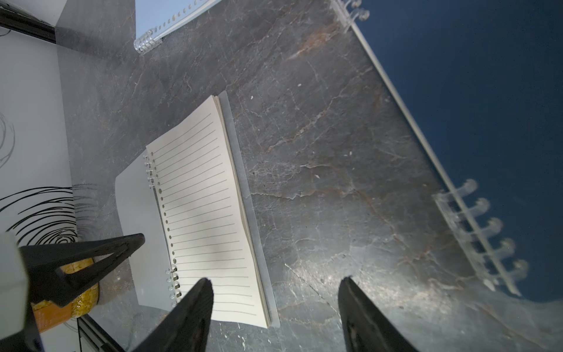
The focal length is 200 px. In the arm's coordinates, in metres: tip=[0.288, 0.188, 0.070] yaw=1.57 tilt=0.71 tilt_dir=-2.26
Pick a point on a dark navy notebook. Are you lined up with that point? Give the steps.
Dark navy notebook: at (487, 106)
Spot straight below the gripper: (322, 245)
Offset right in the image: about 0.083 m
Offset up in the image: about 0.082 m
Image right, in the arm's axes = (cos(yaw), sin(yaw)) = (cos(1.57), sin(1.57)) = (0.001, 1.000)
Image up, in the arm's axes = (-sin(yaw), cos(yaw)) = (-1.000, 0.001)
Move = offset right * image right + offset up * image up = 0.083 * (0.001, 1.000) + 0.082 * (-1.000, 0.001) = (-0.082, 0.083) m
New position = tip + move = (0.288, 0.188) + (-0.082, 0.083) = (0.206, 0.271) m
Distance to move = sqrt((-0.082)^2 + 0.083^2) = 0.117 m
Lined up (within 0.02 m)? 0.117 >= 0.02, so no
